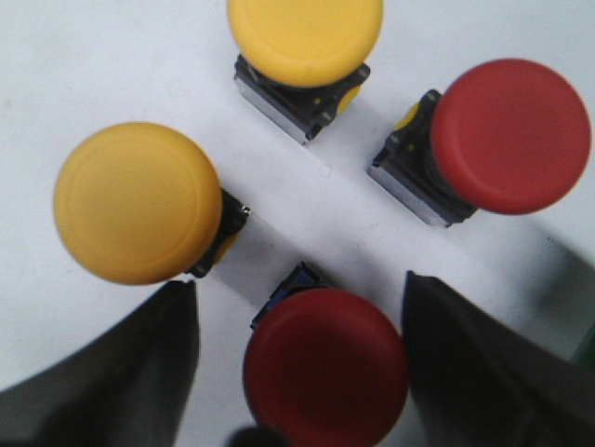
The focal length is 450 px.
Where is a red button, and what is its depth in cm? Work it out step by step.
Position in the image: (511, 128)
Opposite edges: (510, 59), (510, 213)
Span in the image = 213 - 59 = 154 px
Physical span ≈ 3.8 cm
Distance = focal length * physical span / span in the image = 450 * 3.8 / 154 = 11.1 cm
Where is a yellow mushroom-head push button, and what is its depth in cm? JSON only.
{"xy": [304, 48], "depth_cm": 11.0}
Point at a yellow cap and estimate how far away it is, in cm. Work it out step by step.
Position in the image: (137, 197)
Opposite edges: (54, 203), (221, 203)
Span in the image = 221 - 54 = 167 px
Physical span ≈ 3.8 cm
Distance = focal length * physical span / span in the image = 450 * 3.8 / 167 = 10.2 cm
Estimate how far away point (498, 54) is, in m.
0.191
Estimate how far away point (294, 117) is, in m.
0.152
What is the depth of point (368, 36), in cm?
11.1
